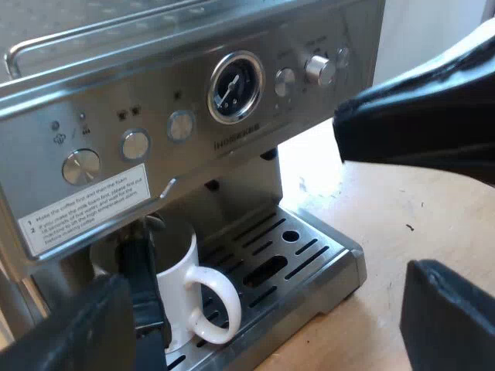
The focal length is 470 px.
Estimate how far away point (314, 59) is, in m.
0.318
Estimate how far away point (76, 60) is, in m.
0.209
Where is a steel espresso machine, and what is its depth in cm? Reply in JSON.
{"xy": [155, 85], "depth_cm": 23.9}
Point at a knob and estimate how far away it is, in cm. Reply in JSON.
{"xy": [319, 69], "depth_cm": 31.6}
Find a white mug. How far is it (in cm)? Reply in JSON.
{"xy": [182, 291], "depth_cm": 36.2}
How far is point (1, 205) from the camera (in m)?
0.210
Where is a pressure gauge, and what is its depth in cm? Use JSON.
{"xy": [233, 86], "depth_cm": 28.3}
